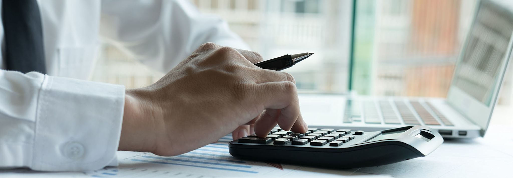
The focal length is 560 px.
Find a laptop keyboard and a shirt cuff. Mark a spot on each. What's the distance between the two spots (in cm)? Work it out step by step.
Laptop keyboard: pixel (393, 112), depth ≈ 73.6 cm
Shirt cuff: pixel (77, 125), depth ≈ 42.9 cm
Offset across the image ≈ 32.0 cm
Depth offset = 73.6 - 42.9 = 30.7 cm
Straight-line distance = sqrt(offset across the image^2 + depth offset^2) = sqrt(32.0^2 + 30.7^2) = 44.3 cm
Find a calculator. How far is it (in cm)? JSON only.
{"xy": [339, 147], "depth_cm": 44.4}
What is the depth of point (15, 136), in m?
0.419
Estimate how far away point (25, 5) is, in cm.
68.4
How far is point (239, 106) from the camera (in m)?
0.470
